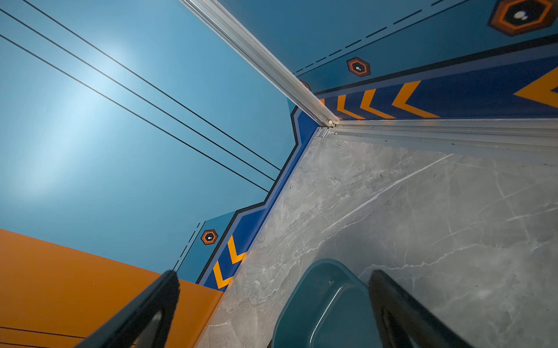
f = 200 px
Input: Looking at this frame, how far are the fingertips from the dark blue tray at (326, 301), in inches? Just the number.
Output: 10.0
